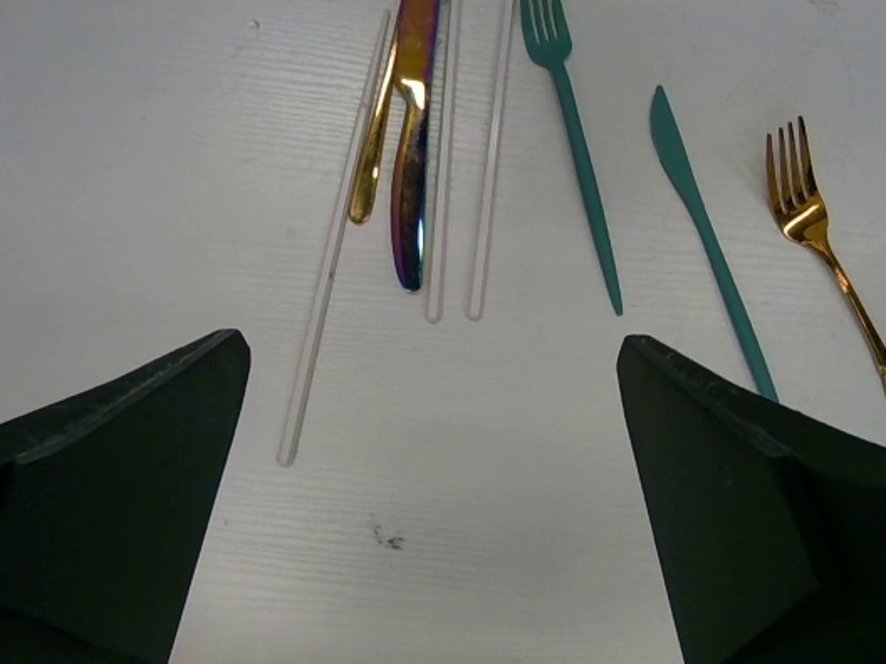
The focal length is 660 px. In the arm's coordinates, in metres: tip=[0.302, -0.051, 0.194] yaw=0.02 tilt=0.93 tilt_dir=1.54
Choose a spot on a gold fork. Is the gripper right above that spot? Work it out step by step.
Gold fork: at (833, 262)
Spot straight below the gripper: (422, 324)
Gap right in the picture: about 0.209 m
Gap up in the picture: about 0.031 m
Picture right, in the arm's axes = (cos(yaw), sin(yaw)) = (cos(0.02), sin(0.02)) = (1.000, 0.020)
Picture up, in the arm's axes = (-sin(yaw), cos(yaw)) = (-0.020, 1.000)
Move = gap right * picture right + gap up * picture up = 0.209 * (1.000, 0.020) + 0.031 * (-0.020, 1.000) = (0.208, 0.035) m
Target = tip + move = (0.302, -0.051) + (0.208, 0.035) = (0.510, -0.016) m
Length of the move = sqrt(0.208^2 + 0.035^2) = 0.211 m
Lined up (within 0.02 m)? 0.211 >= 0.02, so no
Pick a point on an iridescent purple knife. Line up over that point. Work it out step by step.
Iridescent purple knife: at (415, 111)
Spot straight below the gripper: (422, 324)
Gap right in the picture: about -0.004 m
Gap up in the picture: about 0.104 m
Picture right, in the arm's axes = (cos(yaw), sin(yaw)) = (cos(0.02), sin(0.02)) = (1.000, 0.020)
Picture up, in the arm's axes = (-sin(yaw), cos(yaw)) = (-0.020, 1.000)
Move = gap right * picture right + gap up * picture up = -0.004 * (1.000, 0.020) + 0.104 * (-0.020, 1.000) = (-0.006, 0.104) m
Target = tip + move = (0.302, -0.051) + (-0.006, 0.104) = (0.296, 0.053) m
Length of the move = sqrt((-0.006)^2 + 0.104^2) = 0.104 m
Lined up before moving (within 0.02 m)? 0.104 >= 0.02, so no
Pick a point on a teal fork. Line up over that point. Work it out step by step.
Teal fork: at (579, 148)
Spot straight below the gripper: (422, 324)
Gap right in the picture: about 0.078 m
Gap up in the picture: about 0.086 m
Picture right, in the arm's axes = (cos(yaw), sin(yaw)) = (cos(0.02), sin(0.02)) = (1.000, 0.020)
Picture up, in the arm's axes = (-sin(yaw), cos(yaw)) = (-0.020, 1.000)
Move = gap right * picture right + gap up * picture up = 0.078 * (1.000, 0.020) + 0.086 * (-0.020, 1.000) = (0.076, 0.088) m
Target = tip + move = (0.302, -0.051) + (0.076, 0.088) = (0.378, 0.037) m
Length of the move = sqrt(0.076^2 + 0.088^2) = 0.116 m
Lined up before moving (within 0.02 m)? 0.116 >= 0.02, so no
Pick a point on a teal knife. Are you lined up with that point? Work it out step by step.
Teal knife: at (702, 228)
Spot straight below the gripper: (422, 324)
Gap right in the picture: about 0.141 m
Gap up in the picture: about 0.047 m
Picture right, in the arm's axes = (cos(yaw), sin(yaw)) = (cos(0.02), sin(0.02)) = (1.000, 0.020)
Picture up, in the arm's axes = (-sin(yaw), cos(yaw)) = (-0.020, 1.000)
Move = gap right * picture right + gap up * picture up = 0.141 * (1.000, 0.020) + 0.047 * (-0.020, 1.000) = (0.140, 0.050) m
Target = tip + move = (0.302, -0.051) + (0.140, 0.050) = (0.442, -0.001) m
Length of the move = sqrt(0.140^2 + 0.050^2) = 0.149 m
Lined up (within 0.02 m)? 0.149 >= 0.02, so no
